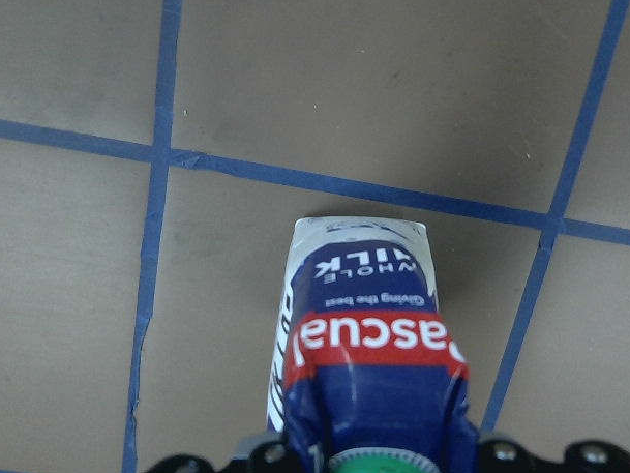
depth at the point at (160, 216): 287 mm
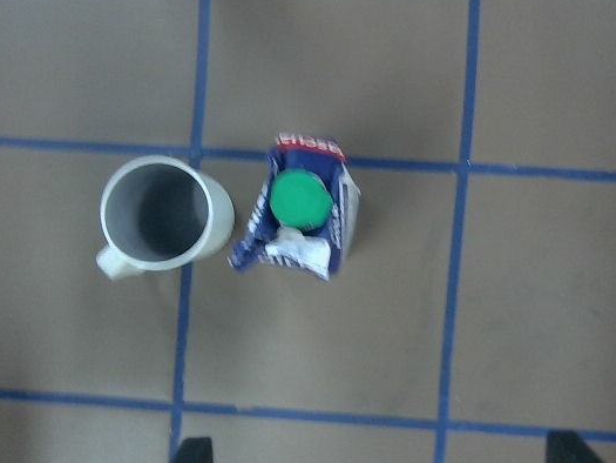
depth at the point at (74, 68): 509 mm
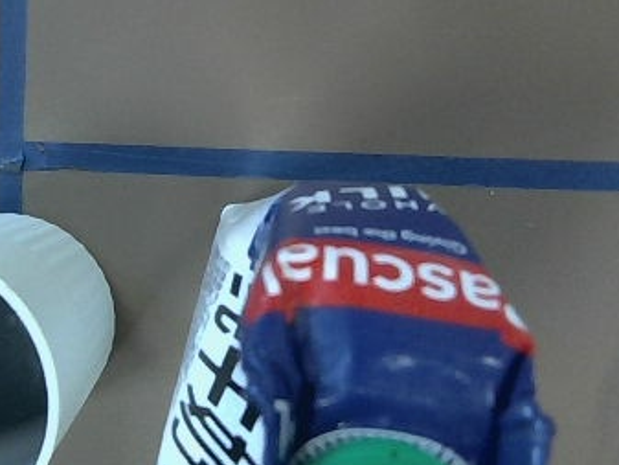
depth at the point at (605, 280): 305 mm
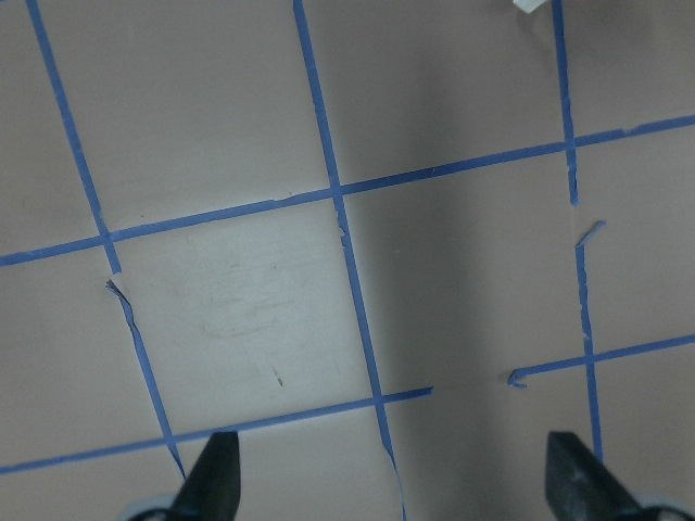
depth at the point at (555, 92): 492 mm
